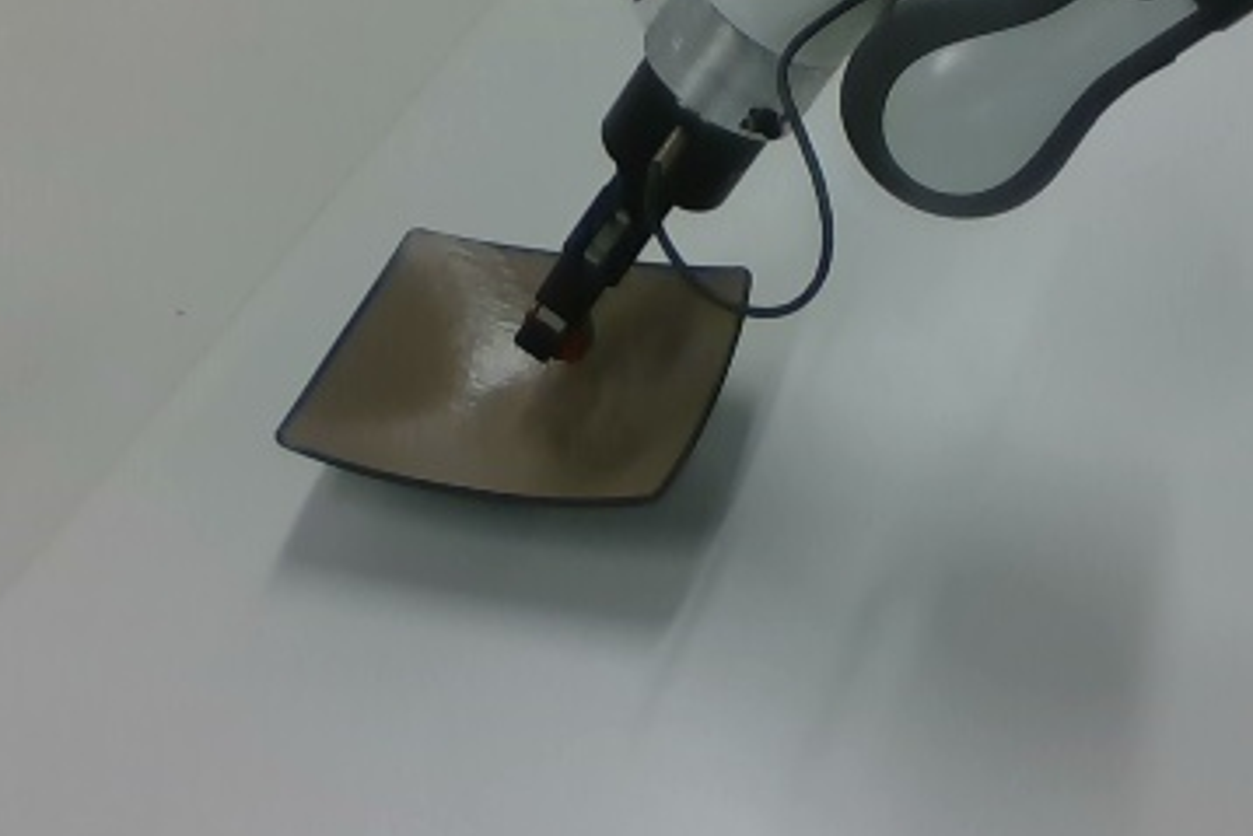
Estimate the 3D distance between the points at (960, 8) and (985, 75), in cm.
3.0
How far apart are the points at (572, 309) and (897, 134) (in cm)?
23.9
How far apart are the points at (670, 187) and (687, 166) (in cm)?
1.5
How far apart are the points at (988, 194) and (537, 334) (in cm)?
29.1
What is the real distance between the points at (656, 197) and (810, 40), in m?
0.114
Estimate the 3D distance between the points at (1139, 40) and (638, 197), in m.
0.271
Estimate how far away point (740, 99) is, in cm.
100.3
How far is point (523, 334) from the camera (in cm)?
112.6
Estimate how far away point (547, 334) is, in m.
1.113
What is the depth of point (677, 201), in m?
1.047
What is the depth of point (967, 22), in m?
0.882
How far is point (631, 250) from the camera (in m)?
1.082
